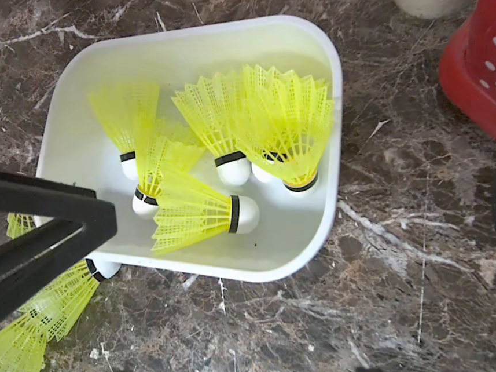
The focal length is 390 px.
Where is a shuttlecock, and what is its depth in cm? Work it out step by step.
Pixel: (197, 214)
Opposite edges: (193, 177), (207, 238)
Span in the image = √((207 − 193)² + (238 − 177)²) = 63 px
Actual span ≈ 4.4 cm
Distance from the camera = focal length × actual span / span in the image = 390 × 4.4 / 63 = 27.2 cm
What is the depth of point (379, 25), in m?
0.30
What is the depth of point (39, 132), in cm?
42.8
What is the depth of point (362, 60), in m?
0.30
